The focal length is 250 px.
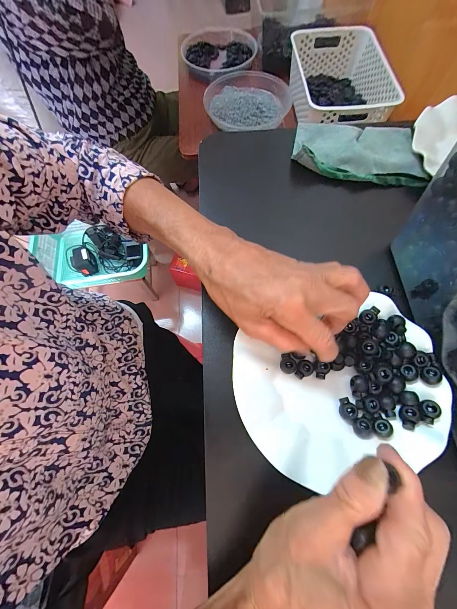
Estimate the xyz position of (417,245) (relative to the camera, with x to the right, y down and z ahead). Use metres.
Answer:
(0.186, -0.058, 0.249)

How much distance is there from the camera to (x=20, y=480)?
20.5 cm

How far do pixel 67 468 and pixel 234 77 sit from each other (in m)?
0.961

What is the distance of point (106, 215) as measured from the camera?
0.272m

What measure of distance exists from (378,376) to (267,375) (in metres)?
0.099

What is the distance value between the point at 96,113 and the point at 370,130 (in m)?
0.767

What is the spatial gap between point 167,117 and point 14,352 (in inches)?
45.30

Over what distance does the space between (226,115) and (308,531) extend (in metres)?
0.867

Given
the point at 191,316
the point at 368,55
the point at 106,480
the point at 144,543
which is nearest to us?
the point at 106,480

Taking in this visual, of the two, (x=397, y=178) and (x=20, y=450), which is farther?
(x=397, y=178)

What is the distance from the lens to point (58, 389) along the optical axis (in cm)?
22.7

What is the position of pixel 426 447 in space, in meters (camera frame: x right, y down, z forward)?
(0.163, 0.118, 0.209)

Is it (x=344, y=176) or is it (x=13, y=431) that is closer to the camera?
(x=13, y=431)

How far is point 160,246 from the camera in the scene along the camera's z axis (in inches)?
50.25

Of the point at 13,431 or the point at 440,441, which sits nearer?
the point at 13,431

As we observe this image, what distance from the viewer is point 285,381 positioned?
24.7 centimetres

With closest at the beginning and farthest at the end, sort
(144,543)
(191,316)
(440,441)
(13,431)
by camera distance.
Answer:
1. (13,431)
2. (440,441)
3. (144,543)
4. (191,316)

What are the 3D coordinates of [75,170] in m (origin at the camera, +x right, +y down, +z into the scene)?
(-0.151, -0.133, 0.252)

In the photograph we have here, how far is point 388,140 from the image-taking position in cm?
34.6

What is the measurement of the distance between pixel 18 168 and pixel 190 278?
836 millimetres

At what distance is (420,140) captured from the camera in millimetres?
326

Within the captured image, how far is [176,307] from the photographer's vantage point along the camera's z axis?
1.188 m

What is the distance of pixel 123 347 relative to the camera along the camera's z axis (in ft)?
1.135
